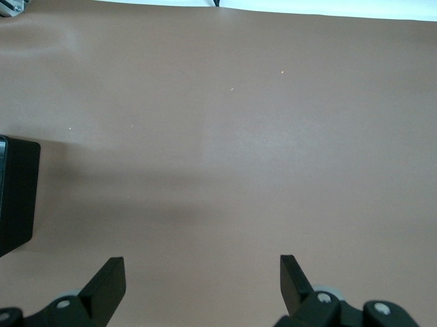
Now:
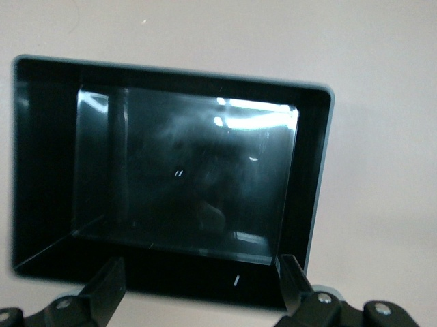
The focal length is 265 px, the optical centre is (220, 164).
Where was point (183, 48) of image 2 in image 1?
[258, 105]
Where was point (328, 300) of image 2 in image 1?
on the gripper
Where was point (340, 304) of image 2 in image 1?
on the gripper
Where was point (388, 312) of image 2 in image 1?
on the gripper
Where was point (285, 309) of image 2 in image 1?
on the gripper
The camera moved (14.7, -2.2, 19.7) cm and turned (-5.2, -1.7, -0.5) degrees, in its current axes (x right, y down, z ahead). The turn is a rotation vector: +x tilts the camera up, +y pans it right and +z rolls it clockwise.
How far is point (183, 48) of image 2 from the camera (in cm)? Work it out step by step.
Same point in image 1: (258, 105)
Lens distortion: small
Without the rotation = (258, 105) rotated by (5.2, 1.7, 0.5) degrees = (268, 79)
Parallax in x = 268 - 183 = 85 px
Pixels from centre = 268 - 220 = 48 px
Depth = (focal length · move right - pixels from centre · move ahead) / parallax = (265 · 14.7 - 48 · 19.7) / 85 = (3895.5 - 945.6) / 85 = 2949.9 / 85 = 34.7 cm
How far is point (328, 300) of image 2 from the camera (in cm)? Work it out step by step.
Same point in image 1: it moves with the camera, so can't triangulate
Depth ≈ 10.2 cm
